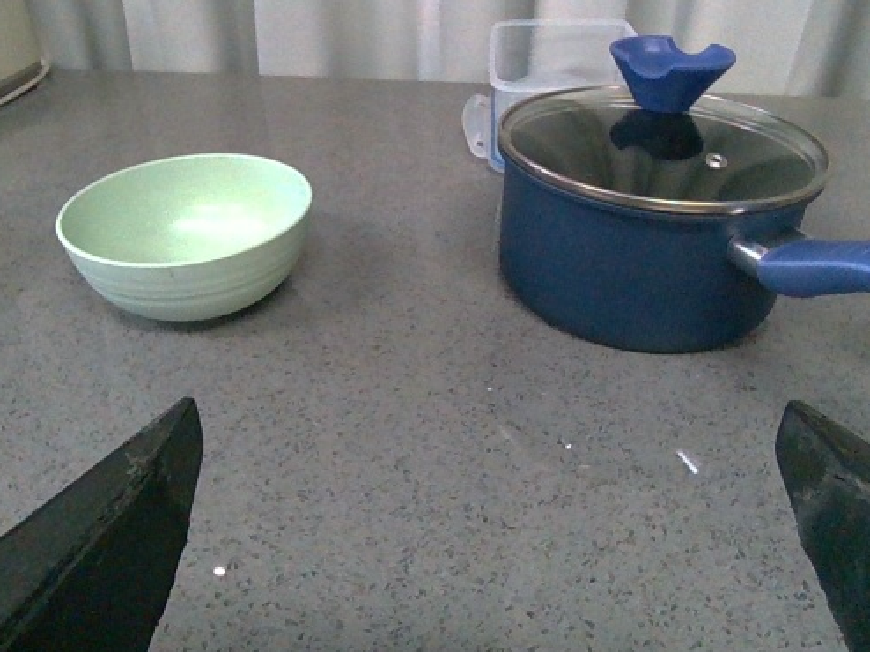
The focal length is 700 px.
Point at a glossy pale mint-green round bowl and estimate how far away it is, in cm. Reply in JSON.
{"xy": [185, 235], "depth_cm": 43.7}
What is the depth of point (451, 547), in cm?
25.9
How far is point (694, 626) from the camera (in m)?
0.232
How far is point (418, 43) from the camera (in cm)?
74.8
